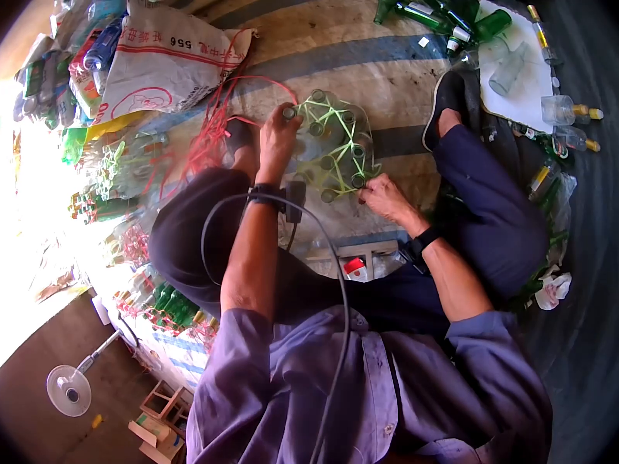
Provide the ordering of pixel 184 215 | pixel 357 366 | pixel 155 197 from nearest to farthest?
pixel 357 366 < pixel 184 215 < pixel 155 197

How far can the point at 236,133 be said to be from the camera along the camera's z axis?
26.68 inches

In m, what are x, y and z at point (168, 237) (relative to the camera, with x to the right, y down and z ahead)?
(-0.217, 0.008, 0.320)

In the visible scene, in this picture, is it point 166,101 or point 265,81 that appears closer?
point 166,101

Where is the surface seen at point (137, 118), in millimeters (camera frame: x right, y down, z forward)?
(-740, -485, 741)

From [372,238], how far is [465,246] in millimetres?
406

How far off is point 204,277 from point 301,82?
0.60 meters

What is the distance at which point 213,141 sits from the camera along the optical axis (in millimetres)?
701

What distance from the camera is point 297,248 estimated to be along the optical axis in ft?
2.62

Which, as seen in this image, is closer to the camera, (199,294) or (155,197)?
(199,294)

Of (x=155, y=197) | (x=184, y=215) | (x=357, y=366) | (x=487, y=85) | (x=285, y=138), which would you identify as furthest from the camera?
(x=155, y=197)

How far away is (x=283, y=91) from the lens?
631mm

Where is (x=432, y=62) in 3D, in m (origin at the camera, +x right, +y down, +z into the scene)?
(0.364, -0.504, 0.505)

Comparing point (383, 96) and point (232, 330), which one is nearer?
point (232, 330)

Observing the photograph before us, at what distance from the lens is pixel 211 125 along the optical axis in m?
0.69

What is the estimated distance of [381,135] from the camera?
63.5 cm

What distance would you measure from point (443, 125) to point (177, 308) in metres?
1.10

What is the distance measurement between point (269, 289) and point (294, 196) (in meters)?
0.15

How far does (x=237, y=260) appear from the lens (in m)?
0.33

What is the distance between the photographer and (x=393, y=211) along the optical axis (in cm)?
37.9

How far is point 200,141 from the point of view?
70.6cm

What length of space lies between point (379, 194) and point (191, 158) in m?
0.66

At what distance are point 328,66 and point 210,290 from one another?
65.0 cm
